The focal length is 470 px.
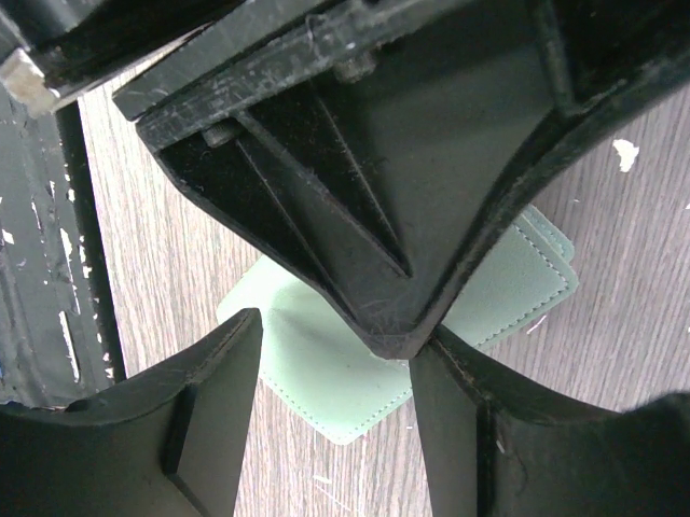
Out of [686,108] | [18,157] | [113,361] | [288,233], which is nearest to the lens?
[288,233]

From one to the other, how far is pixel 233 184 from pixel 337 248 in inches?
1.01

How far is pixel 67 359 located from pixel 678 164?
26.0 centimetres

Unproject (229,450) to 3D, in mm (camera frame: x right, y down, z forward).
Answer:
(-27, 45, 108)

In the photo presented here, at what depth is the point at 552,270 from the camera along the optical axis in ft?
0.449

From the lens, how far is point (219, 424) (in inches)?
3.90

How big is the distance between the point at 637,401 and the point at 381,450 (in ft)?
0.343

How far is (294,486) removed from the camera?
0.737 feet

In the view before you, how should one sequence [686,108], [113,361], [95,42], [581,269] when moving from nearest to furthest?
[95,42] → [686,108] → [581,269] → [113,361]

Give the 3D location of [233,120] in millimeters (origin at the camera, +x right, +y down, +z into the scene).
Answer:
(-20, -24, 82)

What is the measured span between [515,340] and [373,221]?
0.113 meters

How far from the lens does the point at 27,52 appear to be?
0.052 m

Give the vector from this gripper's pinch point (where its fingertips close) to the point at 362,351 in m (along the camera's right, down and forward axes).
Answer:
(0.011, 0.012, 0.010)

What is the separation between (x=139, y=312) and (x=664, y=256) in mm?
203

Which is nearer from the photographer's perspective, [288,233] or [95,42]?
[95,42]

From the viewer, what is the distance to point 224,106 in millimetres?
66

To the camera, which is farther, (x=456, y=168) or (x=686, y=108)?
(x=686, y=108)

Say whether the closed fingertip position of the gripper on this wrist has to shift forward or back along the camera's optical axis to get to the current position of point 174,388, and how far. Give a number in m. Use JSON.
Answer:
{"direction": "back", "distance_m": 0.066}

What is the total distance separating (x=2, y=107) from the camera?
0.583 feet

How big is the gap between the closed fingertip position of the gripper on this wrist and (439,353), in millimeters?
51

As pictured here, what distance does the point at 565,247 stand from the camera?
0.509 ft

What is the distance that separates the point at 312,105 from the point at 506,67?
3.0 cm

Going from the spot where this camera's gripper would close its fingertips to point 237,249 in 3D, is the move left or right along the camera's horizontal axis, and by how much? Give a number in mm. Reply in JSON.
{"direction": "left", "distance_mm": 37}

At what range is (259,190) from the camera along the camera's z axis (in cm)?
9.2

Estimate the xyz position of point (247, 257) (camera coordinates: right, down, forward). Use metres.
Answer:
(-0.038, 0.000, 0.183)

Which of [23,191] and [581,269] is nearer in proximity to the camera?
[581,269]

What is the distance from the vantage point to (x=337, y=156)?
7.9cm
